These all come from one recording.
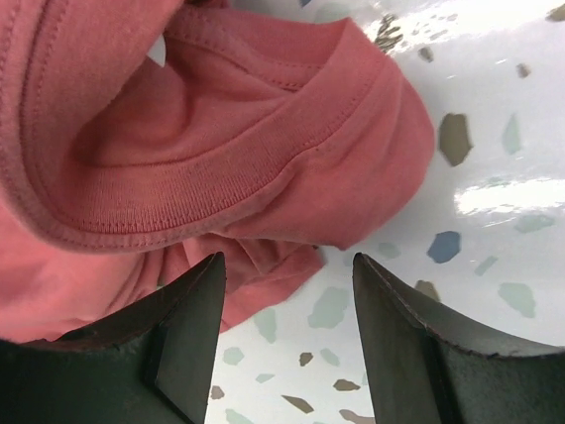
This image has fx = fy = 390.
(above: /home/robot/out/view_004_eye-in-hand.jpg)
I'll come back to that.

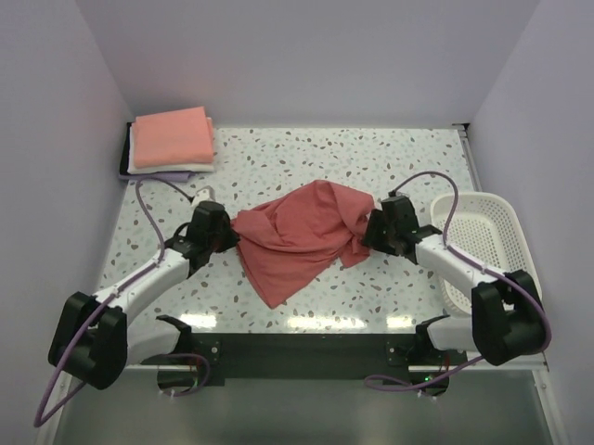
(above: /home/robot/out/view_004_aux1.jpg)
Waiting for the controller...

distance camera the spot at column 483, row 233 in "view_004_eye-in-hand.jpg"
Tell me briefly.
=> Around 15.8 cm.
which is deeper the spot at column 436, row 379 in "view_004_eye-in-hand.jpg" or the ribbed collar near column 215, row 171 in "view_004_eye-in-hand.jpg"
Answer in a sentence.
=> I'd go with the ribbed collar near column 215, row 171 in "view_004_eye-in-hand.jpg".
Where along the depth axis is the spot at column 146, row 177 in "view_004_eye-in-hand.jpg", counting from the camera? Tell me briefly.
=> Around 13.5 cm.
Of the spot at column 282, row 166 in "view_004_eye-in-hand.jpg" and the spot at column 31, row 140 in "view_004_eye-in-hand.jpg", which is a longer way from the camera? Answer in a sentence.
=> That's the spot at column 282, row 166 in "view_004_eye-in-hand.jpg".
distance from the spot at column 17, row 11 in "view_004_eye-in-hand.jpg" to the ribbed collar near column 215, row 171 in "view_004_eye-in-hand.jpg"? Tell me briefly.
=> About 6.7 cm.
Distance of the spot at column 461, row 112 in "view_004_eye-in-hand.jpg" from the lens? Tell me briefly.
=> 14.8 cm from the camera.
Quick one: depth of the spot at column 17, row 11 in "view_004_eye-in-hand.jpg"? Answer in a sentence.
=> The spot at column 17, row 11 in "view_004_eye-in-hand.jpg" sits about 9.2 cm away.
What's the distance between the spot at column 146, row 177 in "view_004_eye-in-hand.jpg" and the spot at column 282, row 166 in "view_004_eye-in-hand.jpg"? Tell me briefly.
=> About 4.7 cm.
